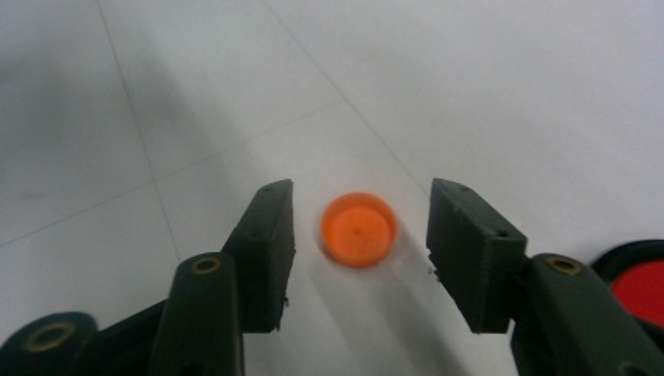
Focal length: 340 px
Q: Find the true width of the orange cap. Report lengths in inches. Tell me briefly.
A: roughly 1.1 inches
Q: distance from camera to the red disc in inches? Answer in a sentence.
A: I'd say 3.8 inches.
